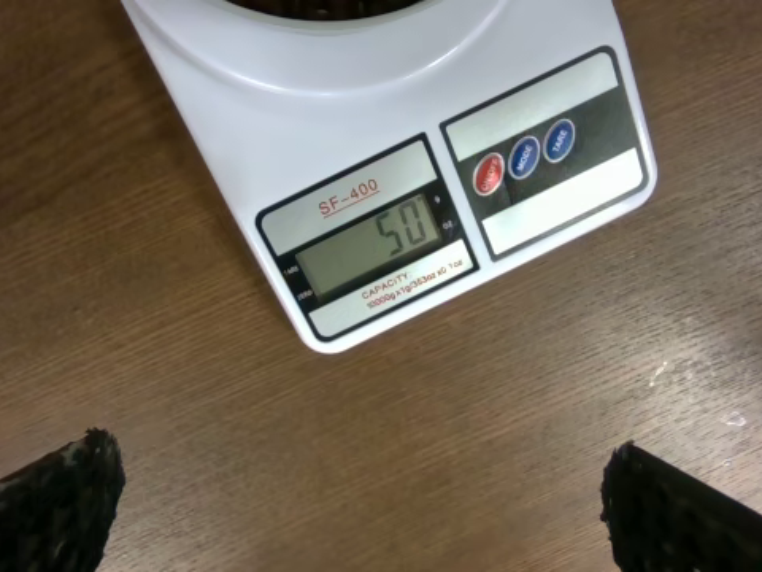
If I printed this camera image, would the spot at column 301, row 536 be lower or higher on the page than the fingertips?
Lower.
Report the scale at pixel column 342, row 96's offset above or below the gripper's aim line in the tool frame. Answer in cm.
Up 5.4 cm.
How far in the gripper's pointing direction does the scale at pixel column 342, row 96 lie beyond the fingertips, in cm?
About 11.3 cm.
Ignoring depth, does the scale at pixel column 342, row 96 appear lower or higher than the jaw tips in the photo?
Higher.
